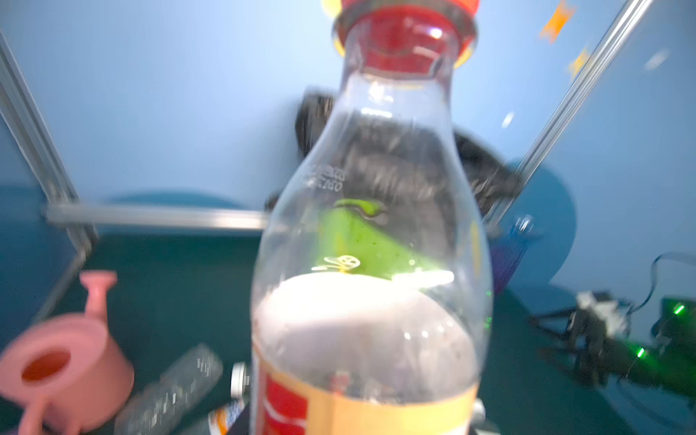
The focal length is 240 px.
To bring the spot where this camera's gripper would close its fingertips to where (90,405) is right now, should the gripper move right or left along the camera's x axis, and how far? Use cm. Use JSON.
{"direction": "left", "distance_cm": 32.6}

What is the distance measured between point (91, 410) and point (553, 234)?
104.4 cm

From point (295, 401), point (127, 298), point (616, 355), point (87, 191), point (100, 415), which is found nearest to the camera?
point (295, 401)

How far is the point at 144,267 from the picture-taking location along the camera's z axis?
519 millimetres

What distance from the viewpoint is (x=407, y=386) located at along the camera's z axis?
6.2cm

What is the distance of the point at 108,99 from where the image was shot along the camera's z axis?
1.376 ft

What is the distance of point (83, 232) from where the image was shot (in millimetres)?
539

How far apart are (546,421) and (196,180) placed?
89.0 cm

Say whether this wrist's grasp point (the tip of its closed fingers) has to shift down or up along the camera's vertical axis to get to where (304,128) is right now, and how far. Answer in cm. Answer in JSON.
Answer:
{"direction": "up", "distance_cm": 23.6}

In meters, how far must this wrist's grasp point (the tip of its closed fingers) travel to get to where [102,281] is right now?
0.45

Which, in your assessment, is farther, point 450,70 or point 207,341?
point 207,341

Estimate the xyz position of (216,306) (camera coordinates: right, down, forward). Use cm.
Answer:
(-25.6, 13.3, 49.6)

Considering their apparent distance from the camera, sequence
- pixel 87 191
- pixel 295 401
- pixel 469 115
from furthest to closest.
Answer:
1. pixel 469 115
2. pixel 87 191
3. pixel 295 401

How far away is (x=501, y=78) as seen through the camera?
1.930 ft

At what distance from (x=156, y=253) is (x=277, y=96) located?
420 millimetres

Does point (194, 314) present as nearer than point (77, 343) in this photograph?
No

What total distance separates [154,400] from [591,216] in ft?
3.21

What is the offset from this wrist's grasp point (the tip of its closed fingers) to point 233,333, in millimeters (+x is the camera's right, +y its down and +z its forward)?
(-207, 122, 372)

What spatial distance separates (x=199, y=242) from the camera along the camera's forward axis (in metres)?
0.60

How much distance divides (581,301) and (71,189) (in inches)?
40.13

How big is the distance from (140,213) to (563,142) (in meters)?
1.09

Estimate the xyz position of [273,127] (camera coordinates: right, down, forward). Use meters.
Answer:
(-0.149, -0.219, 0.521)

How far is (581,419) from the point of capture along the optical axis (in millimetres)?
517

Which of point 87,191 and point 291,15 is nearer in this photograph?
point 291,15

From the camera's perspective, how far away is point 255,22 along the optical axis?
40.6cm

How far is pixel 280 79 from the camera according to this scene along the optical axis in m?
0.47

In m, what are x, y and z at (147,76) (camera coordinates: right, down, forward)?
(-0.331, -0.255, 0.414)
